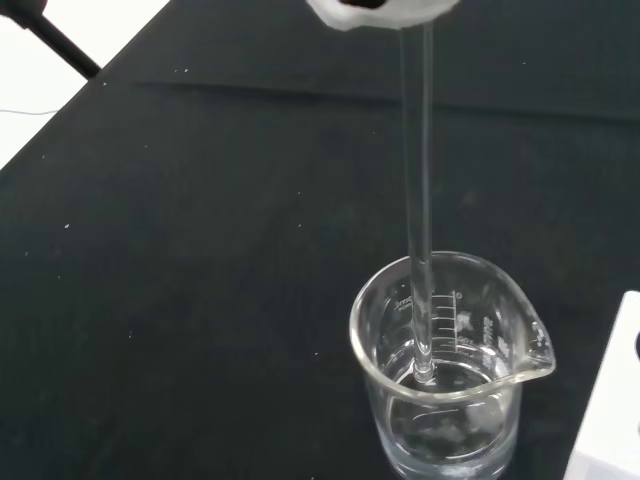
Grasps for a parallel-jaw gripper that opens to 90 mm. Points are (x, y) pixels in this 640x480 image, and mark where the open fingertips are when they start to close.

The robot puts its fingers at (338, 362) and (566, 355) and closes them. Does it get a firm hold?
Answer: Yes

